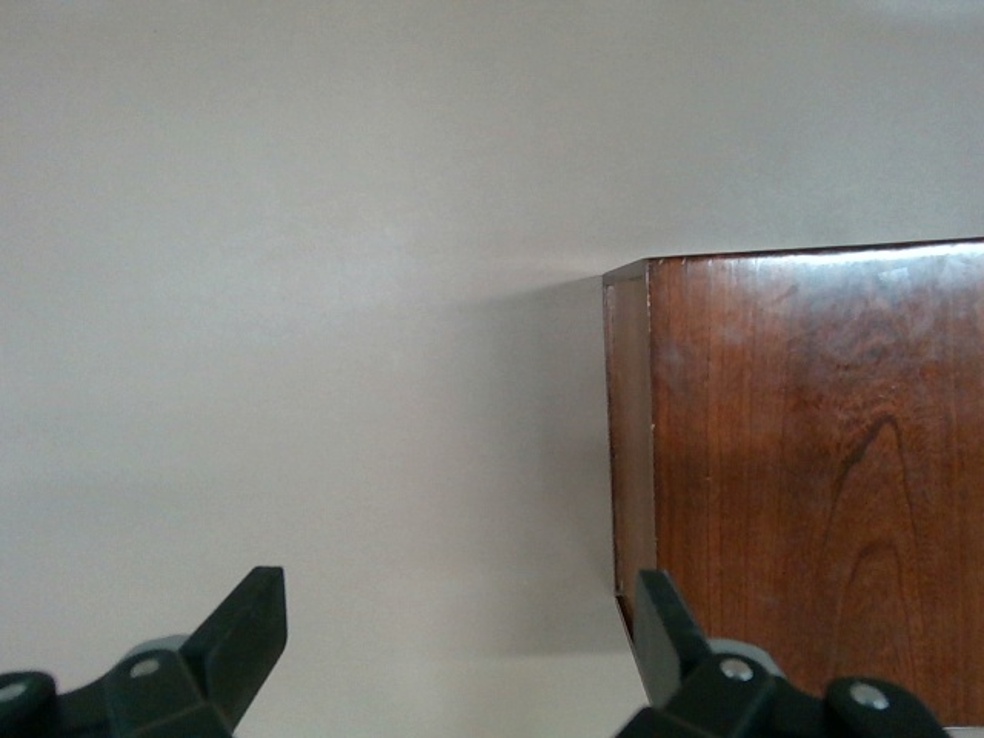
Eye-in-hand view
How far laterally do the gripper fingers have to travel to be aligned with the box at (801, 463)?
[A] right: 218 millimeters [B] left: 218 millimeters
[A]
Give the along-axis distance from the fingertip plane to the box at (801, 463).
[A] 239 millimeters [B] 508 millimeters
[A]
